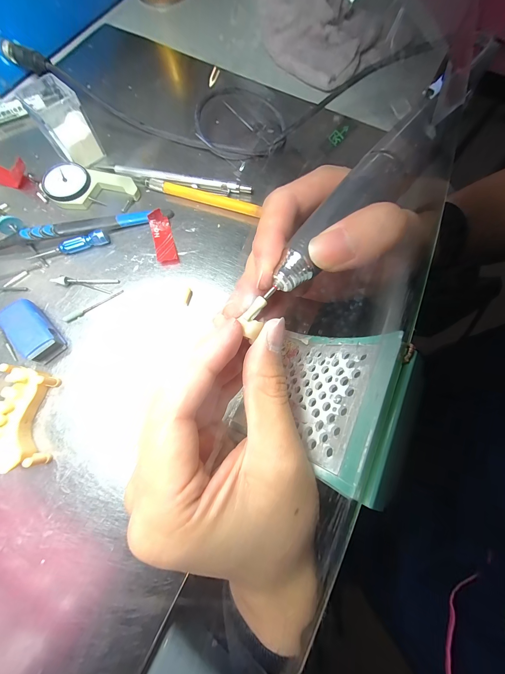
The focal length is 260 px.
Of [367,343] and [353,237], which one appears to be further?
[367,343]

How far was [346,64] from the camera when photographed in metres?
0.27

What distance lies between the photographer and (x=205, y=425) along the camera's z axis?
133 millimetres

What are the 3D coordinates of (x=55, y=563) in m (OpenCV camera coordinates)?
(-0.113, 0.130, 0.148)

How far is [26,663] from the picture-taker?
137 mm

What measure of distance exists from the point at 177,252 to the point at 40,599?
0.769 feet

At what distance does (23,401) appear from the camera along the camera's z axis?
162mm

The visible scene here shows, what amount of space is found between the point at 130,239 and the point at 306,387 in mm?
184

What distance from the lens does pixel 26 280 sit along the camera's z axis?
0.657ft

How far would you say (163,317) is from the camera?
0.20 metres

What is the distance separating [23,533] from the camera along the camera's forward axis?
0.496ft

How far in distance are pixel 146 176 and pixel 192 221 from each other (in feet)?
0.20

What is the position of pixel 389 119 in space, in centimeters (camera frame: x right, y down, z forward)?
(29.2, -46.5, 54.8)

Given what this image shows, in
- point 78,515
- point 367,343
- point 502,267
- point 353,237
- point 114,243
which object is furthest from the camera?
point 502,267

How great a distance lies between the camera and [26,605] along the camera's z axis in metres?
0.14

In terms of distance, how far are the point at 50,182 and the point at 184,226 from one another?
11.6 centimetres

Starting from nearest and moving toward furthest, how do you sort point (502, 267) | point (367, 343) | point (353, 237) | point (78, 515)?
1. point (353, 237)
2. point (367, 343)
3. point (78, 515)
4. point (502, 267)

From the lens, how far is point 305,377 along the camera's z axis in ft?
0.51

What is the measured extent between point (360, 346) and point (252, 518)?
0.09 m

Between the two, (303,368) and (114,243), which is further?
(114,243)

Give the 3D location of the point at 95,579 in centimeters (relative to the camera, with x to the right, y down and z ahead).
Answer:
(-8.9, 13.8, 14.6)

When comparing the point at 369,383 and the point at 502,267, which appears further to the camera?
the point at 502,267

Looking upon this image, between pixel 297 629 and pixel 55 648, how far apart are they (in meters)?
0.13
